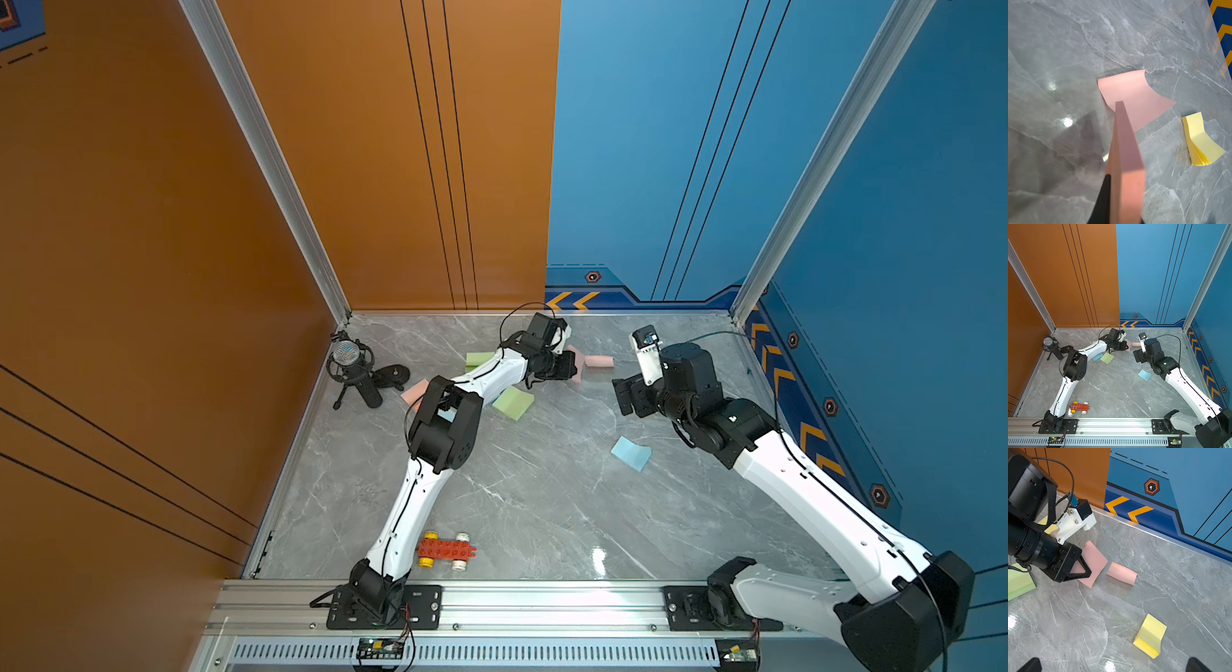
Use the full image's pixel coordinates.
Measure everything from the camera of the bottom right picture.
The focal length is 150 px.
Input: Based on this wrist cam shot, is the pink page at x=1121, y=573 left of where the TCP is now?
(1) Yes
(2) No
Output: (2) No
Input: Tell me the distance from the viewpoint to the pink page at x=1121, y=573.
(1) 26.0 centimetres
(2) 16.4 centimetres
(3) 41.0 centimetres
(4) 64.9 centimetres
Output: (3) 41.0 centimetres
